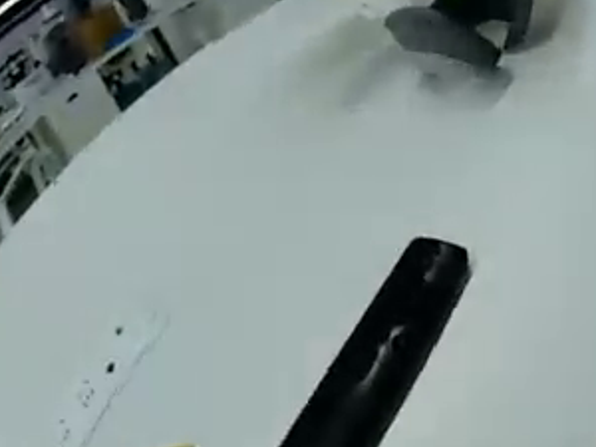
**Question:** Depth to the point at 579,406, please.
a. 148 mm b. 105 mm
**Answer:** a

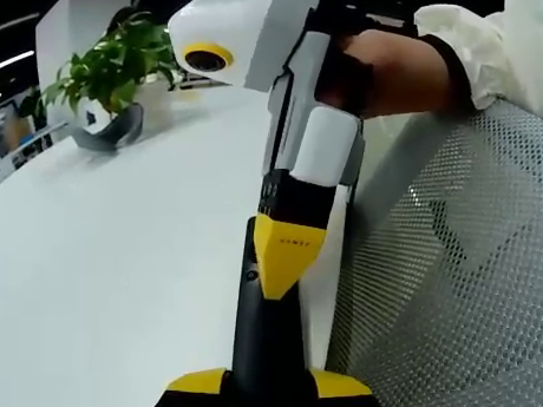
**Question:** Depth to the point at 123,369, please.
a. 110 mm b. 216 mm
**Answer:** a

